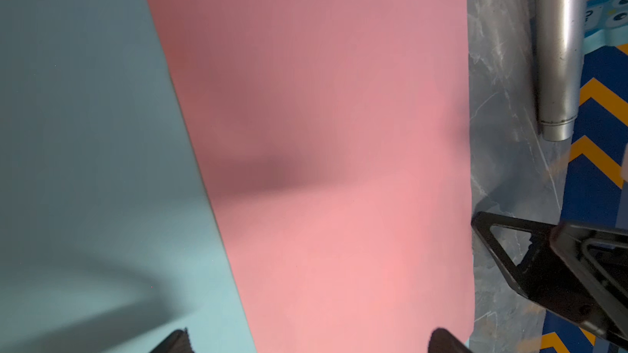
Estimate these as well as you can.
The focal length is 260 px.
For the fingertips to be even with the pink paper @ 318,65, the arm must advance 78 millimeters.
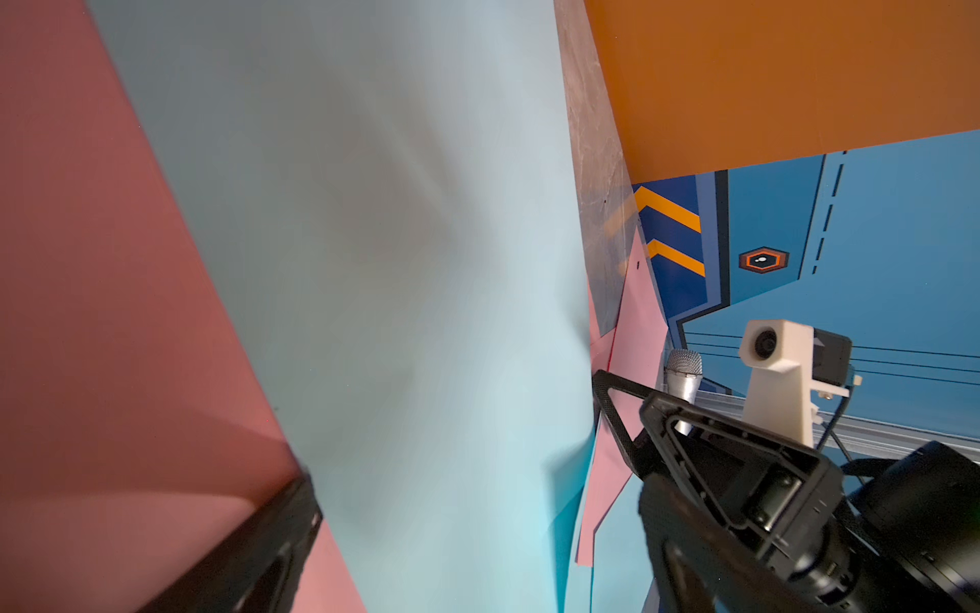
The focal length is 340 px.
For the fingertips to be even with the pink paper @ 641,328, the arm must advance 275 millimeters.
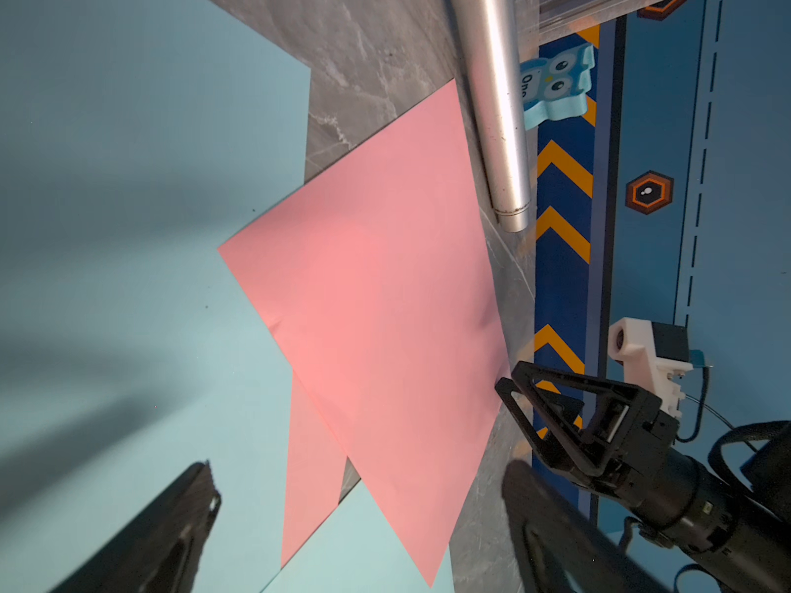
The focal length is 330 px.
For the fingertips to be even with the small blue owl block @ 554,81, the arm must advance 234 millimeters.
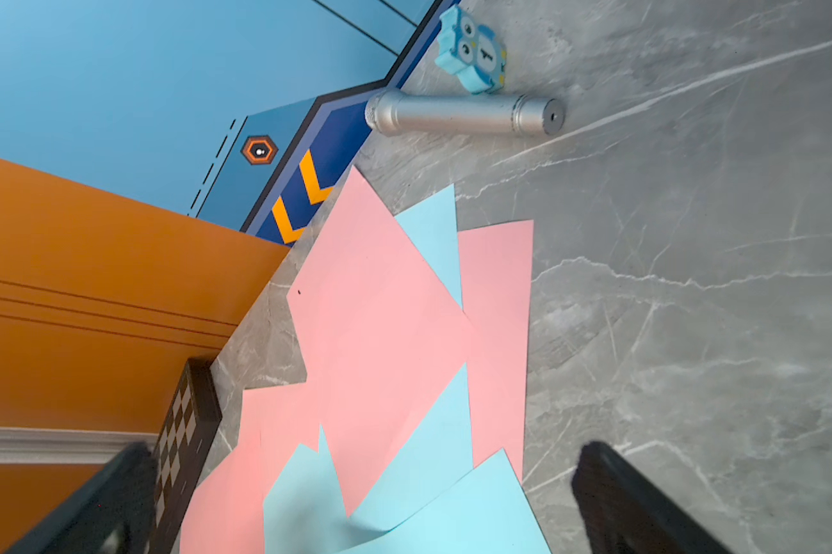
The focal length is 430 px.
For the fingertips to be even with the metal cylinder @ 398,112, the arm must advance 389 millimeters.
